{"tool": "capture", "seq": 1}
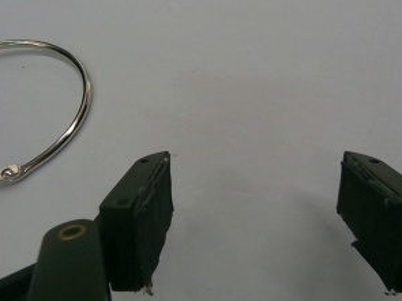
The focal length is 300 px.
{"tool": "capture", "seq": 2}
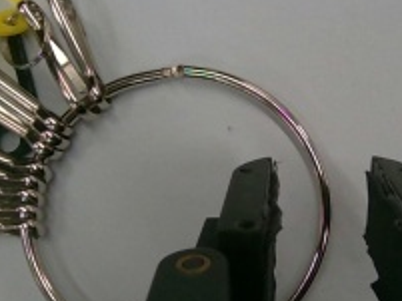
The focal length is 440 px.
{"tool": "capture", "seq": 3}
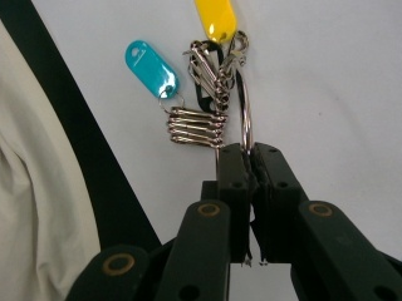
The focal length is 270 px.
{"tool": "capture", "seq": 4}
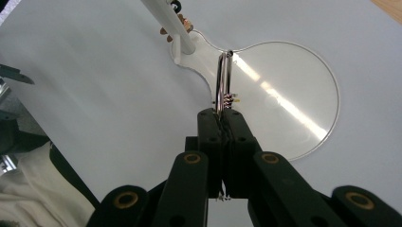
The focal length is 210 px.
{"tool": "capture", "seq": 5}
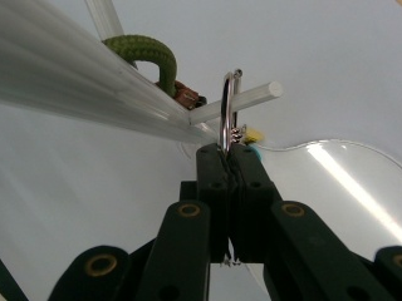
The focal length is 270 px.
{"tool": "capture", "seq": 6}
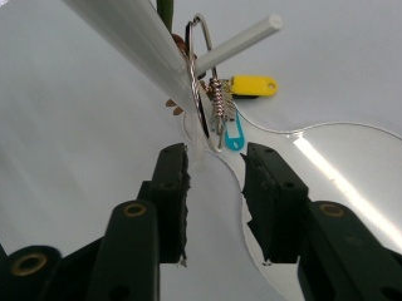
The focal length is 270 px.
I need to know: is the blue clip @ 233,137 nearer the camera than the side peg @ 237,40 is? Nope.
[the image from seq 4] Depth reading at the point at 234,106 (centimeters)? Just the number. 29.7
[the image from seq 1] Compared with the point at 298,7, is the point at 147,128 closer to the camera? Yep.
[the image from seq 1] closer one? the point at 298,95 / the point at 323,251 point at 323,251
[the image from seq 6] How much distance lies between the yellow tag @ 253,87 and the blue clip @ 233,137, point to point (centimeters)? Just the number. 5.0
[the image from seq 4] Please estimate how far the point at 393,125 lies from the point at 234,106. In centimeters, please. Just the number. 20.4
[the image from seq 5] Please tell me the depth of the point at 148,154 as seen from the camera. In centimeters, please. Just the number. 29.4
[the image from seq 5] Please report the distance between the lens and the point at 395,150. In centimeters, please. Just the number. 24.9
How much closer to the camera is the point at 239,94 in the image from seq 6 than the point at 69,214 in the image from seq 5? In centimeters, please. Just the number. 5.4
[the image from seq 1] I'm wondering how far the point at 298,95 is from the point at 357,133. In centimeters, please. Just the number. 3.4
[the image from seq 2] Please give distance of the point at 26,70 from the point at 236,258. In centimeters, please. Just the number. 10.2
